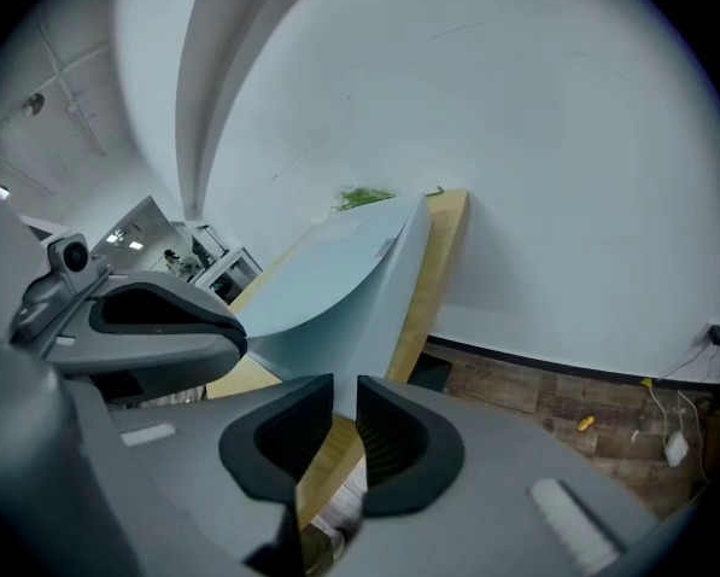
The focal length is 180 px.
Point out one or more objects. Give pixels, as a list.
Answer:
- cover (339, 287)

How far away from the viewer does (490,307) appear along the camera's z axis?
0.53m

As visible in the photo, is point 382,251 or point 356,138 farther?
point 356,138

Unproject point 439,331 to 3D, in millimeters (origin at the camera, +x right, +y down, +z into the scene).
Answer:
(368, 196, 799)

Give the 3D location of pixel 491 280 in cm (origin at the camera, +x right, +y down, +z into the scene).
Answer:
(37.6, -2.3, 46.4)

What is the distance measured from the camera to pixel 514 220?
320mm

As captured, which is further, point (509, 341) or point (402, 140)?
point (509, 341)

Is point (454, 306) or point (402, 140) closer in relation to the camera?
point (402, 140)

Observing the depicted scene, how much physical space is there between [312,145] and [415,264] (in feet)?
1.59

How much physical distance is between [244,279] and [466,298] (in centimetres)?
265.2

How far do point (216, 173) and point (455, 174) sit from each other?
4.048ft

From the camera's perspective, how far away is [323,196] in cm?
57.3

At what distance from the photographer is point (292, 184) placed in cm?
60.1

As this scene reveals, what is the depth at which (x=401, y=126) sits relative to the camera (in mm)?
306

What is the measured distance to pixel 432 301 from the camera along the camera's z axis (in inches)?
7.83

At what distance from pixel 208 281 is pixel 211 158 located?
101.4cm

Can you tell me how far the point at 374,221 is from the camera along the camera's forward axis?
0.23 m

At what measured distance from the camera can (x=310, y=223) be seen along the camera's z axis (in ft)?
2.39
